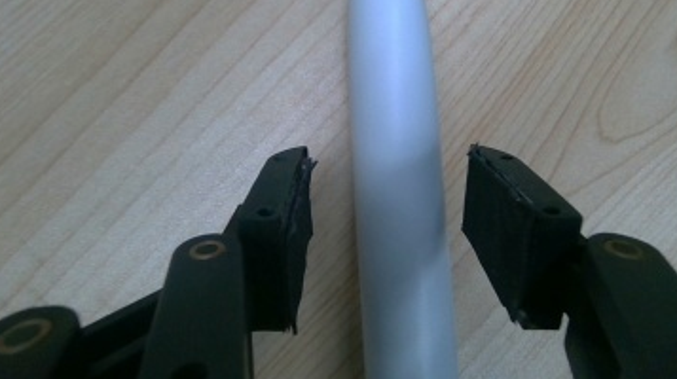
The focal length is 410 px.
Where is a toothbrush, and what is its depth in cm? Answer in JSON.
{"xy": [404, 264], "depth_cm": 9.6}
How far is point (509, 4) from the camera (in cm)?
13.4
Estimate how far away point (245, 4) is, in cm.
13.0
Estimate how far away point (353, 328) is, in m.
0.125
